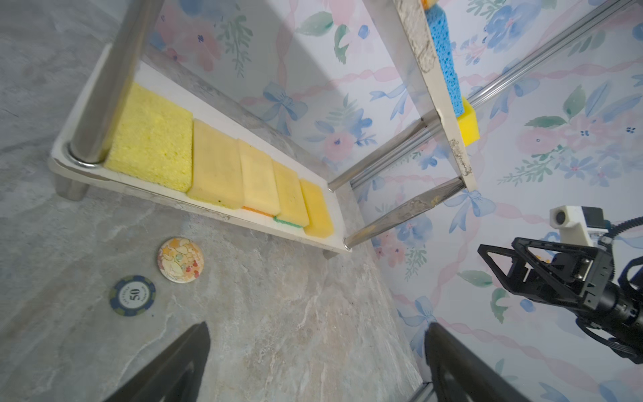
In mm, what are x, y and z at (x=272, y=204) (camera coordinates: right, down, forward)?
(-70, -2, 358)

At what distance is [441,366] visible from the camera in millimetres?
82

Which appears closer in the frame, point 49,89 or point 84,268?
point 84,268

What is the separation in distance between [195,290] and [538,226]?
0.858 metres

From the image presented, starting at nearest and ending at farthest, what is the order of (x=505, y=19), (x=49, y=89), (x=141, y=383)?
(x=141, y=383)
(x=49, y=89)
(x=505, y=19)

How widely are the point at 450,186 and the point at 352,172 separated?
23.0 centimetres

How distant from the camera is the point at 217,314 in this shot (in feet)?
0.986

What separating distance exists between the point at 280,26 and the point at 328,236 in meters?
0.452

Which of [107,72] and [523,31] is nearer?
[107,72]

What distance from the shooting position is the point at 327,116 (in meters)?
0.728

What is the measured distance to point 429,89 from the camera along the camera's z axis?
0.212m

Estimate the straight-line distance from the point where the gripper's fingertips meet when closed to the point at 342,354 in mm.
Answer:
424

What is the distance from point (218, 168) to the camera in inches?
11.93

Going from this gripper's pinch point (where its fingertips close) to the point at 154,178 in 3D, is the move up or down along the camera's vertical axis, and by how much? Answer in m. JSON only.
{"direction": "up", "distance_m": 0.079}

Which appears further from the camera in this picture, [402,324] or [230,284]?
[402,324]

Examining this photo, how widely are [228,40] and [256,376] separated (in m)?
0.601

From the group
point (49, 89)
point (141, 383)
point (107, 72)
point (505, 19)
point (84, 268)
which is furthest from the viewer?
point (505, 19)

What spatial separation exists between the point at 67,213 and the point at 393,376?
672 millimetres

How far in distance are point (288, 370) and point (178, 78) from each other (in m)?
0.543

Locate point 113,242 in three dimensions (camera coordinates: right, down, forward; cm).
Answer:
(-22.6, 3.7, 25.0)

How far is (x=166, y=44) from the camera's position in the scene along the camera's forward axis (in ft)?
1.551

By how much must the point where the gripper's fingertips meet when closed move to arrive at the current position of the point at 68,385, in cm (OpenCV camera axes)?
(-20.3, 8.6, 9.0)

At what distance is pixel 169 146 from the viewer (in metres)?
0.267

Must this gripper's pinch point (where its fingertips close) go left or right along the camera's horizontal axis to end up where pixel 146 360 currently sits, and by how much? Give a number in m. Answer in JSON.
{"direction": "left", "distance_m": 0.170}

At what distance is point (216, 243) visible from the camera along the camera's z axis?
349 millimetres

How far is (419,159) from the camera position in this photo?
0.906m

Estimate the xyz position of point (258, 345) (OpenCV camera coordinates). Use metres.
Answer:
(-0.084, 0.187, 0.324)
